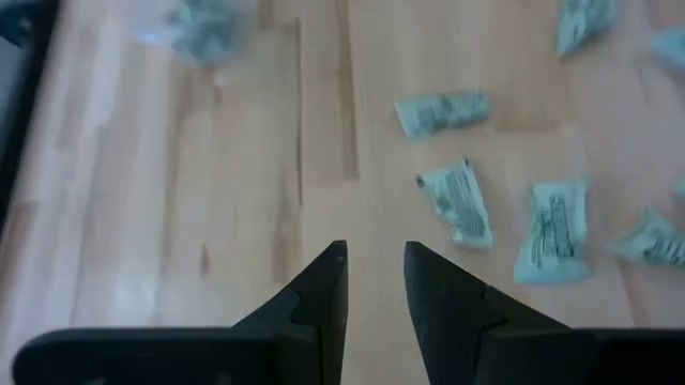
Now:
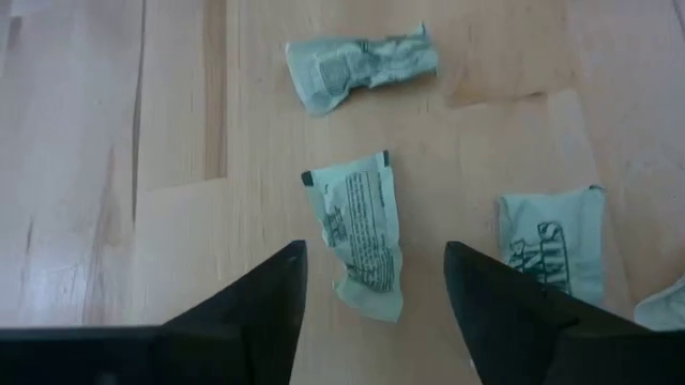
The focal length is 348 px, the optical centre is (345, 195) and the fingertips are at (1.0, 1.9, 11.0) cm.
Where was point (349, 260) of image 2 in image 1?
[457, 222]
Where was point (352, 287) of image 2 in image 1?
[461, 235]
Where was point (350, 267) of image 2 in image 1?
[457, 226]
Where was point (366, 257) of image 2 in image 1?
[466, 219]
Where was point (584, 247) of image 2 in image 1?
[576, 207]
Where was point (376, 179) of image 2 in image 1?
[463, 175]
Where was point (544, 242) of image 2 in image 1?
[553, 205]
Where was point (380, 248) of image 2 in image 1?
[474, 214]
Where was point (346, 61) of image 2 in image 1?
[432, 109]
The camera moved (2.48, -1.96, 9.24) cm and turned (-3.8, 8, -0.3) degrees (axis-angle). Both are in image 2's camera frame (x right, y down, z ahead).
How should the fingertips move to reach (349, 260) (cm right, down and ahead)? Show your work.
In image 1: (457, 222)
Lens distortion: small
Corrected for the turn = (457, 222) rotated by (3.8, -8, 0.3) degrees = (405, 199)
Parallax in y = 199 − 260 = -61 px
Pixels from centre = 199 − 195 = 4 px
Depth = (focal length × move down − pixels from centre × move ahead) / parallax = (348 × (-1.96) − 4 × 9.24) / (-61) = (-682.08 − 36.96) / (-61) = -719.04 / (-61) = 11.8 cm
Right of the camera = (x − centre x) × depth / focal length = (349 − 345) × 11.8 / 348 = 0.1 cm
Down from the camera = (y − centre y) × depth / focal length = (260 − 195) × 11.8 / 348 = 2.2 cm
Offset = (right, down, depth) − fingertips = (0.1, 2.2, 11.8) − (1.0, 1.9, 11.0) = (-0.9, 0.3, 0.8) cm
Would closing now pinch that exact spot? maybe
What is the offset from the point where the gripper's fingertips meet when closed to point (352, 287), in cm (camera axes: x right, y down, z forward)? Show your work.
In image 1: (461, 235)
Lens distortion: small
Corrected for the turn = (461, 235) rotated by (3.8, -8, 0.3) degrees = (408, 211)
Parallax in y = 211 − 287 = -76 px
Pixels from centre = 211 − 195 = 16 px
Depth = (focal length × move down − pixels from centre × move ahead) / parallax = (348 × (-1.96) − 16 × 9.24) / (-76) = (-682.08 − 147.84) / (-76) = -829.92 / (-76) = 10.9 cm
Right of the camera = (x − centre x) × depth / focal length = (352 − 345) × 10.9 / 348 = 0.2 cm
Down from the camera = (y − centre y) × depth / focal length = (287 − 195) × 10.9 / 348 = 2.9 cm
Offset = (right, down, depth) − fingertips = (0.2, 2.9, 10.9) − (1.0, 1.9, 11.0) = (-0.8, 1.0, -0.1) cm
Would closing now pinch that exact spot? yes
